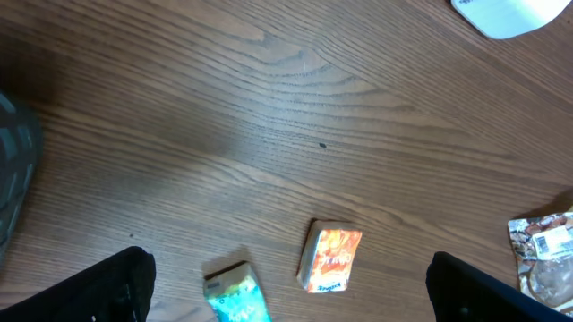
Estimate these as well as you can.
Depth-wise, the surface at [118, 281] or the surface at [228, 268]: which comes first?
The surface at [118, 281].
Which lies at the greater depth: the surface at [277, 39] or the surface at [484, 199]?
The surface at [484, 199].
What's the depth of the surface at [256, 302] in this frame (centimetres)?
28.8 cm.
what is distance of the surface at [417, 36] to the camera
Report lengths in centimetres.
30.7 cm.
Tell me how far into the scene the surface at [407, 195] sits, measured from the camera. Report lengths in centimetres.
35.0 cm.
